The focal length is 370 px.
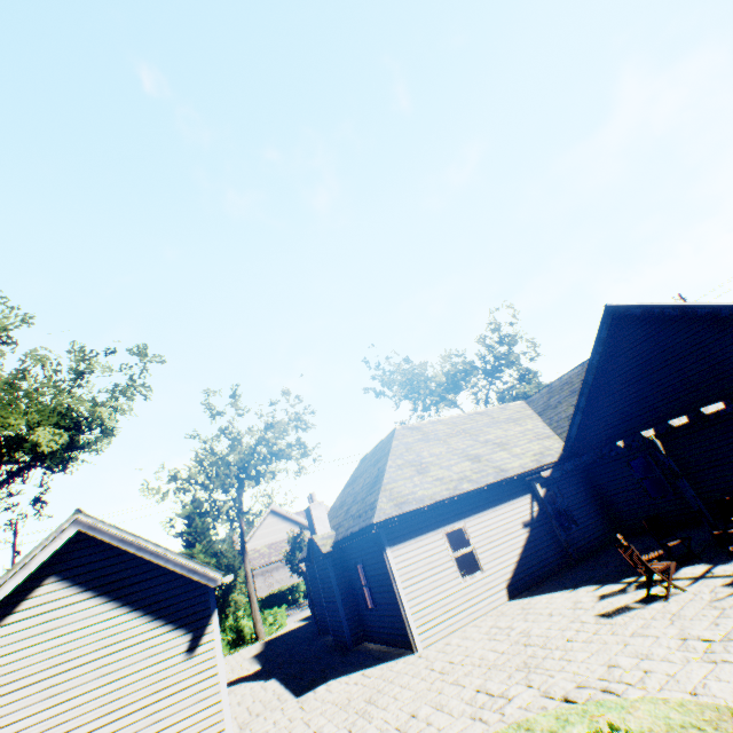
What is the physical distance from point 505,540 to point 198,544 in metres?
37.6

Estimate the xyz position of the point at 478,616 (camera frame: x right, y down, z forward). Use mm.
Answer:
(3378, 7570, 11086)

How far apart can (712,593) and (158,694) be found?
452 inches

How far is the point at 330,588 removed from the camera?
14.2 m

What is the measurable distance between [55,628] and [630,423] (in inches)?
715

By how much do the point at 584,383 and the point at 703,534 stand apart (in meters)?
5.99

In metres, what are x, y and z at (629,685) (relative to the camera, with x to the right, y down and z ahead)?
(3.79, 4.60, 5.28)

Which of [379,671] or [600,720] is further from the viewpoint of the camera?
[379,671]

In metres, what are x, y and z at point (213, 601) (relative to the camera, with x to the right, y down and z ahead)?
(-3.74, 5.76, 8.98)

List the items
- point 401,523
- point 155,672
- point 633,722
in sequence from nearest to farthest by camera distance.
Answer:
point 633,722 < point 155,672 < point 401,523

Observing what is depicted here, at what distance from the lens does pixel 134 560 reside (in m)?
8.86

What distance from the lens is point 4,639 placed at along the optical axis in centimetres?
746

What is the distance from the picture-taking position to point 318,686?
33.5ft

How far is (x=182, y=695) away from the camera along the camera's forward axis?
7965mm

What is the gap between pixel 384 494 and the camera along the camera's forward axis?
42.0 ft

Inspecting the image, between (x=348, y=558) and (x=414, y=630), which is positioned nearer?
(x=414, y=630)

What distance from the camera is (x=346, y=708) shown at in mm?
8094

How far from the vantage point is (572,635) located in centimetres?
758

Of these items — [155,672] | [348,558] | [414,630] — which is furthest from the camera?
[348,558]

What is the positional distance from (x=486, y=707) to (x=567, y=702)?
138cm

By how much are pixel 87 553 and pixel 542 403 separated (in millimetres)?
21433

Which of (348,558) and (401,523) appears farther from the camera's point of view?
(348,558)

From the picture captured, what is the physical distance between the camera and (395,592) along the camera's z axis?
34.9ft
